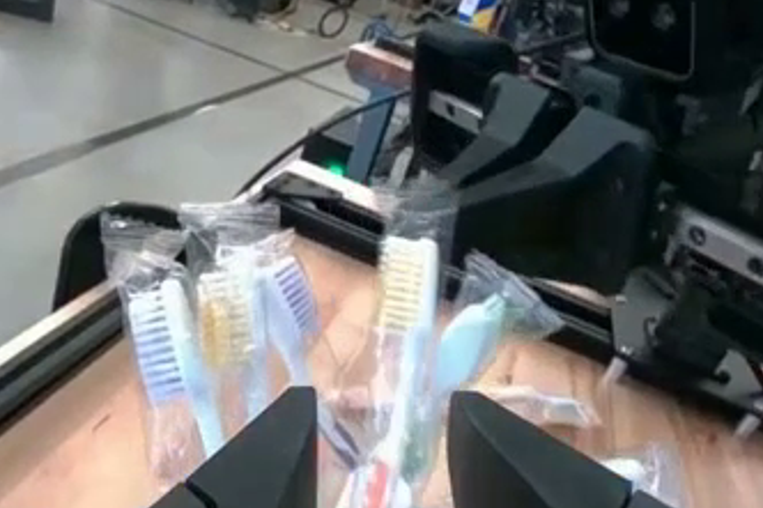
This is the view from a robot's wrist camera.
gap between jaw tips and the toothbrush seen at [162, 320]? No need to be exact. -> 4 in
